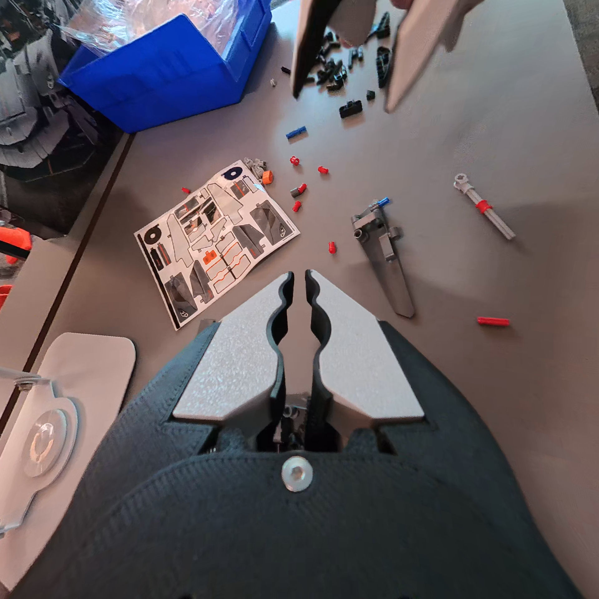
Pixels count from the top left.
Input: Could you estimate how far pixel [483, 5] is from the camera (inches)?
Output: I'd estimate 9.8 in.
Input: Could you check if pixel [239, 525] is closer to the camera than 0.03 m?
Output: No.
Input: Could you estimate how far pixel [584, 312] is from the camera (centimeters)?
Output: About 14.4 cm from the camera.
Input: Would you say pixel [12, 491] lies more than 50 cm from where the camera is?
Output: No.
